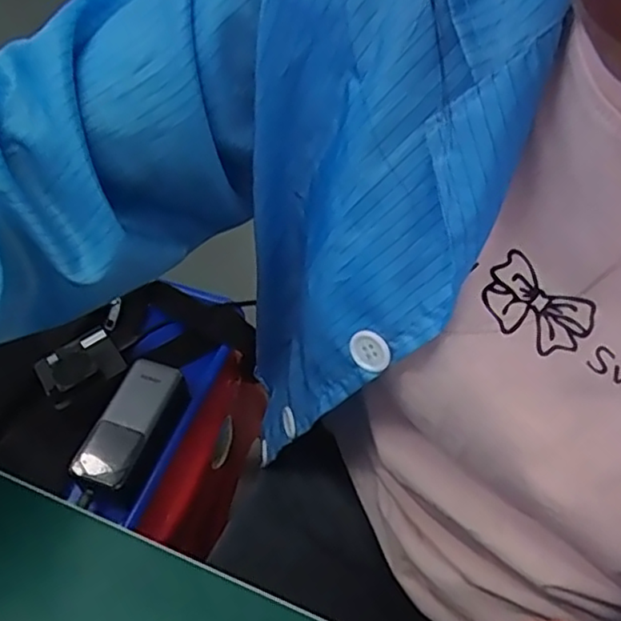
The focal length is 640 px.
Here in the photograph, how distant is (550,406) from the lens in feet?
0.840

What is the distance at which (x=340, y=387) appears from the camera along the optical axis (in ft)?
1.045

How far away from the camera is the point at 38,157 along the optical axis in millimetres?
289

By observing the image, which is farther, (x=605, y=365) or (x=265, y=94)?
(x=265, y=94)

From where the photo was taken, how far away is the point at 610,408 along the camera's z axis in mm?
244

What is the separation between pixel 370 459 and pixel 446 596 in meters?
0.093

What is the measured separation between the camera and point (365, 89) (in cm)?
24.1

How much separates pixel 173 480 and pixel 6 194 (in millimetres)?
388

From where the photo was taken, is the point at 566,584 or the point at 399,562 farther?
the point at 399,562

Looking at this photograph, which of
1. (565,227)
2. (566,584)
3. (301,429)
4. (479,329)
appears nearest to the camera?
(565,227)

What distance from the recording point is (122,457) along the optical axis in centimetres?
58.0

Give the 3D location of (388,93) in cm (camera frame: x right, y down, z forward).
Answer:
(2.8, -7.9, 23.3)

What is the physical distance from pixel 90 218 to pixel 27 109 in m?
0.054

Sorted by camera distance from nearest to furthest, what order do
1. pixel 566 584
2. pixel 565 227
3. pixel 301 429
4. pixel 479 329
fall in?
pixel 565 227, pixel 479 329, pixel 566 584, pixel 301 429

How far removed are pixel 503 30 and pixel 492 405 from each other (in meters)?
0.145

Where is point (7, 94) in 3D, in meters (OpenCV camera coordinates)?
(-0.145, -0.103, 0.306)

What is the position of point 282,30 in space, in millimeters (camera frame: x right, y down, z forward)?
(-11, -111, 253)

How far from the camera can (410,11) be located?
0.222 meters

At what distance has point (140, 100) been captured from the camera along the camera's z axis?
0.275m

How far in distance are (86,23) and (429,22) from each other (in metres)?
0.161

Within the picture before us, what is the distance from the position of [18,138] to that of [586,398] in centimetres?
26.7

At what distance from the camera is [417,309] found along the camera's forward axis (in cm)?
26.8
